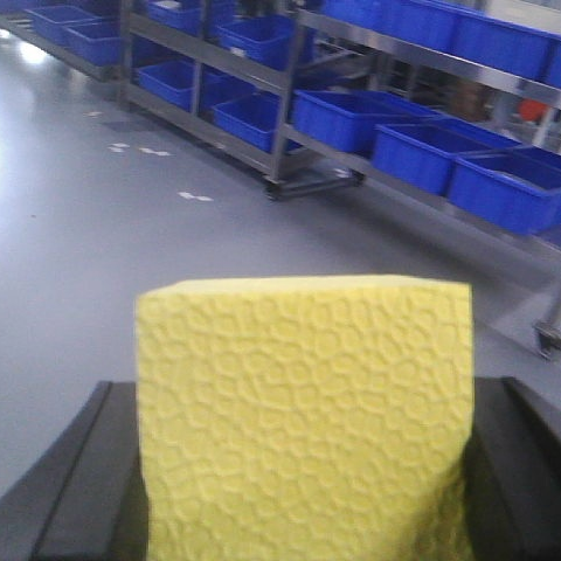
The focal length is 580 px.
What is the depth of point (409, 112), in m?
2.690
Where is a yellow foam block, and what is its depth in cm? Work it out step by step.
Position in the image: (302, 352)
Opposite edges: (138, 418), (471, 418)
Apparent size = 471 - 138 = 333 px
Actual size ≈ 5.3 cm
Distance from the camera = focal length · actual size / apparent size = 580 · 5.3 / 333 = 9.2 cm
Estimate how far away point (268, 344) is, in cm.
8.9
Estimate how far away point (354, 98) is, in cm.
274.4
